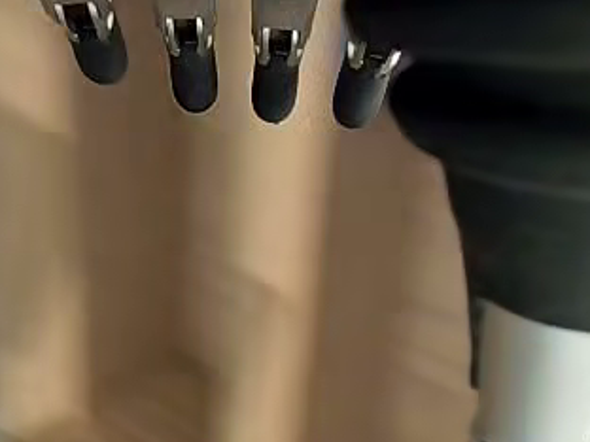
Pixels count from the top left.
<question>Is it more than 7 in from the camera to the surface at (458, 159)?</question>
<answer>No.</answer>
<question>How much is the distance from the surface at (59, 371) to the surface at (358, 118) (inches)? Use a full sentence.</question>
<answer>The segment joining the surface at (59, 371) and the surface at (358, 118) has a length of 28.3 in.</answer>
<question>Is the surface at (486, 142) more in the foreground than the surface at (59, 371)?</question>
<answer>Yes.</answer>
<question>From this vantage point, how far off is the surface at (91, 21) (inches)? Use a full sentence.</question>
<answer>The surface at (91, 21) is at a depth of 5.9 in.</answer>
